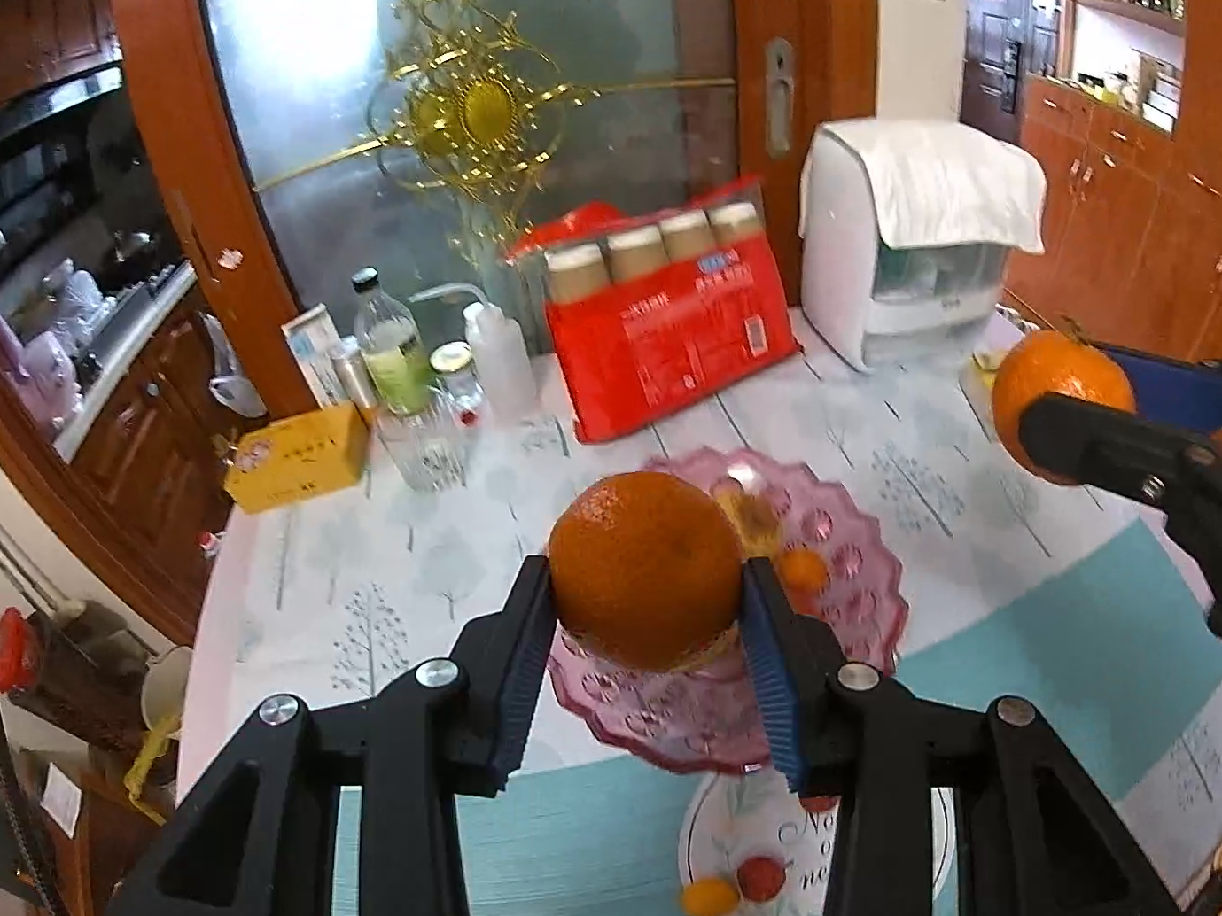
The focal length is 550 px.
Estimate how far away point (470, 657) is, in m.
0.084
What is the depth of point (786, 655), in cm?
8.5
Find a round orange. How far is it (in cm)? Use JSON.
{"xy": [644, 555], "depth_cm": 10.6}
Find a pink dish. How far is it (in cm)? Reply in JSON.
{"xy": [698, 719], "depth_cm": 34.9}
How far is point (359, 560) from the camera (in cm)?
50.2
